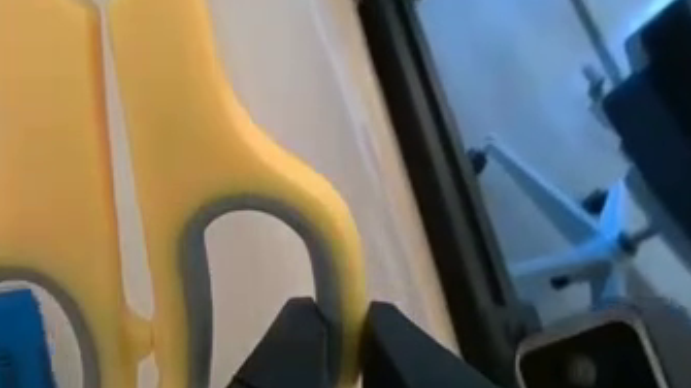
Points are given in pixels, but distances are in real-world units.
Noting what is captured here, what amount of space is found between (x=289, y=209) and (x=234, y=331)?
0.322 feet

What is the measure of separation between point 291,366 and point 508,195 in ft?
5.24

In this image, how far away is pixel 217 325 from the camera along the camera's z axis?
0.18 m

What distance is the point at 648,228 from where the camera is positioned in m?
1.39

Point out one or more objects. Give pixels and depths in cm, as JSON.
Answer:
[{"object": "scissors", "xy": [87, 197], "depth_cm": 8.9}]

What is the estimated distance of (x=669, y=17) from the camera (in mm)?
990

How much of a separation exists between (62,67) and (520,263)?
1.49 m

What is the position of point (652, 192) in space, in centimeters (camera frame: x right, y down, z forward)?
(47.0, 0.0, 107.0)

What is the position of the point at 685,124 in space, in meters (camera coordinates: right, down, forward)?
(0.489, -0.099, 1.012)

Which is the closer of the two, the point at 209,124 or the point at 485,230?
the point at 209,124

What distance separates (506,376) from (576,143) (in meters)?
1.82

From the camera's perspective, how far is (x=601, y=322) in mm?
189

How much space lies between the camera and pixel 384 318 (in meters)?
0.10

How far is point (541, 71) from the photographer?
6.648 ft

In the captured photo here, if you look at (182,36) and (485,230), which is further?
(485,230)

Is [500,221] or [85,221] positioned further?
[500,221]

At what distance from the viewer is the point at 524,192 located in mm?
1656

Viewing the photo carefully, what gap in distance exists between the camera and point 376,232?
22.5 centimetres
